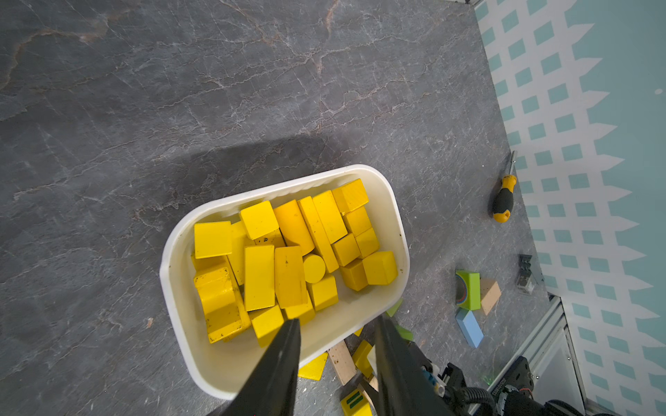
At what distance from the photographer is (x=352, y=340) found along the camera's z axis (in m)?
0.32

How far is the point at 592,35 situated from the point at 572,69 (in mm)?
53

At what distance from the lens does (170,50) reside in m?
0.25

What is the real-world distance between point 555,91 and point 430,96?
0.966 ft

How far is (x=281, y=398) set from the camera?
70 mm

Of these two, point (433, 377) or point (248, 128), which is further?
point (248, 128)

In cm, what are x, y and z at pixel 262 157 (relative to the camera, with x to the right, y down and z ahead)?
(-9.0, -5.1, 28.5)

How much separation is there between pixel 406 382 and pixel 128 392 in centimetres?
28.3

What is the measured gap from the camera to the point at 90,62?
8.66 inches

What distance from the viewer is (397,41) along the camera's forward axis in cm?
41.0

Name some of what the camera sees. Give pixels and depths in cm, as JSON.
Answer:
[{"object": "white tub", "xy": [164, 266], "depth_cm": 18.0}]

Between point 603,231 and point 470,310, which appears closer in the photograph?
point 470,310

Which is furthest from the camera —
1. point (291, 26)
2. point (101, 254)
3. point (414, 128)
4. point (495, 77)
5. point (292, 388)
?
point (495, 77)

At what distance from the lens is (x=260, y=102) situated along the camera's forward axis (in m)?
0.29

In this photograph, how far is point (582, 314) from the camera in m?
0.56

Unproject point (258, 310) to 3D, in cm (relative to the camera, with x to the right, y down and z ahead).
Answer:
(-8.3, 10.8, 24.7)

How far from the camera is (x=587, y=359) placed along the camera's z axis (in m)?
0.58

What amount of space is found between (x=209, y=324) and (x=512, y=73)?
73.2cm
